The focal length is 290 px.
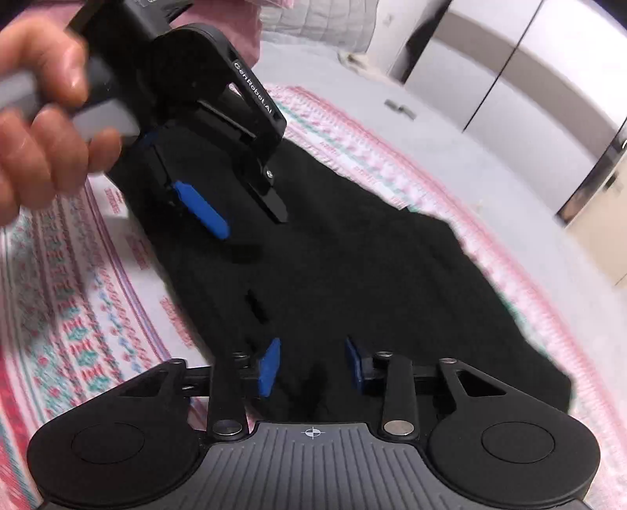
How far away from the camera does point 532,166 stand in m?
1.402

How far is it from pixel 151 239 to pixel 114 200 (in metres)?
0.065

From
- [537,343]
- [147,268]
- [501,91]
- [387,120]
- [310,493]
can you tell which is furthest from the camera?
[501,91]

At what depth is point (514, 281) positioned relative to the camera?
1.210 ft

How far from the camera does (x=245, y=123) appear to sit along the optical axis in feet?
0.506

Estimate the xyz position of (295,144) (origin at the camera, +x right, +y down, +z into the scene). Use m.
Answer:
(-0.023, -0.152, 0.334)

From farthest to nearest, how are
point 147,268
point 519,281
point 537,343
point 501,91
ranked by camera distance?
point 501,91 → point 519,281 → point 537,343 → point 147,268

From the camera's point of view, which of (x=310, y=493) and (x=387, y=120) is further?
(x=387, y=120)

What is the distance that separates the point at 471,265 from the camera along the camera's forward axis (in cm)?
30.4

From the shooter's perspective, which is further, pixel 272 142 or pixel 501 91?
pixel 501 91

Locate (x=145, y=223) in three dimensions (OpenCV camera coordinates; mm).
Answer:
(-134, -36, 201)

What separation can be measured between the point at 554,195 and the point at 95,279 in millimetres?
2111

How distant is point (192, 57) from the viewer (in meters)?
0.110

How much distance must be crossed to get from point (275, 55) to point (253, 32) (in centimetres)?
39.9

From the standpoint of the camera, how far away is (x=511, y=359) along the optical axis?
0.231 meters

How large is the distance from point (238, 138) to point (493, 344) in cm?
27.6

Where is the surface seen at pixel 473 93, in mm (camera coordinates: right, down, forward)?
(1083, -1199, 1508)

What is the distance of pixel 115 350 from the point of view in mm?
139

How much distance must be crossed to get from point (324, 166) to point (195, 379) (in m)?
0.298

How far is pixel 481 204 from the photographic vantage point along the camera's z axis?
525 mm

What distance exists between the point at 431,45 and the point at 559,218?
1.519m

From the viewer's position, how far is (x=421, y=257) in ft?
0.903

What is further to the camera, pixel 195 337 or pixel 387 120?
pixel 387 120
